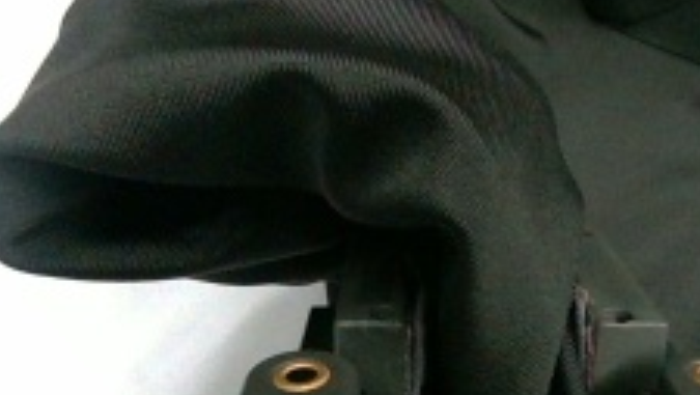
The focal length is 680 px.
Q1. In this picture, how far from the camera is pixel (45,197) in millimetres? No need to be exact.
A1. 91 mm

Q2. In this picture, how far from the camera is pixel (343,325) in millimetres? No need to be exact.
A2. 79 mm

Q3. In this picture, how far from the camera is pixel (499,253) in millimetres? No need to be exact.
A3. 78 mm

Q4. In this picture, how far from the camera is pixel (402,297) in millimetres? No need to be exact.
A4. 84 mm

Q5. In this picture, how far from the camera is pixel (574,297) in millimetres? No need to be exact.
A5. 82 mm

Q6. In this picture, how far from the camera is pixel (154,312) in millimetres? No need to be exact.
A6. 193 mm

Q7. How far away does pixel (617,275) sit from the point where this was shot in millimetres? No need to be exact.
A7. 85 mm

